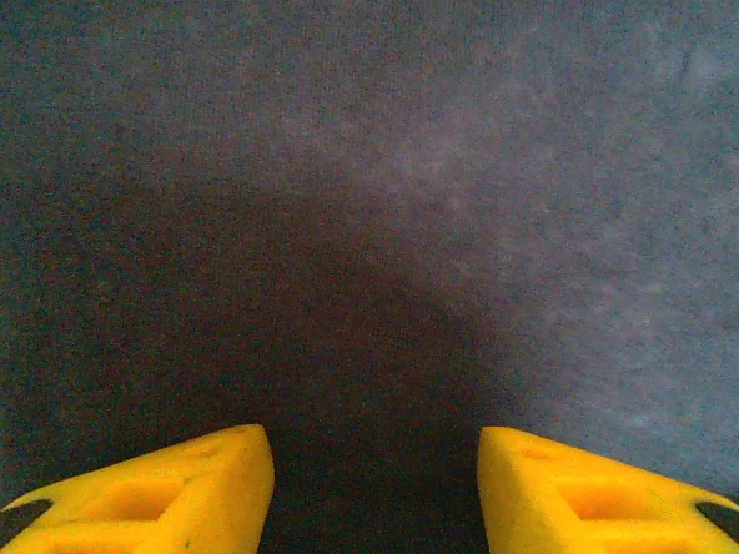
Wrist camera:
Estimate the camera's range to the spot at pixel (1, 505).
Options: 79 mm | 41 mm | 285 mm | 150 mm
79 mm
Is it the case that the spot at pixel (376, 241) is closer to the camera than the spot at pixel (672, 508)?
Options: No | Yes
No
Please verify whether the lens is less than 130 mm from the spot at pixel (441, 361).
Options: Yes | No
Yes
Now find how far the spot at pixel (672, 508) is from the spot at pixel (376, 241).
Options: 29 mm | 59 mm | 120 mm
59 mm
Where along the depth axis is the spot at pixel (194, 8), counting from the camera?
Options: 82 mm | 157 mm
82 mm
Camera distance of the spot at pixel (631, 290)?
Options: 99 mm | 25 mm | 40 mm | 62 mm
99 mm
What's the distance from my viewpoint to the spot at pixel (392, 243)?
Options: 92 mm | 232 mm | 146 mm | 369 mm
92 mm
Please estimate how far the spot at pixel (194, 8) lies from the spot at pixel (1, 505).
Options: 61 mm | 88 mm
88 mm
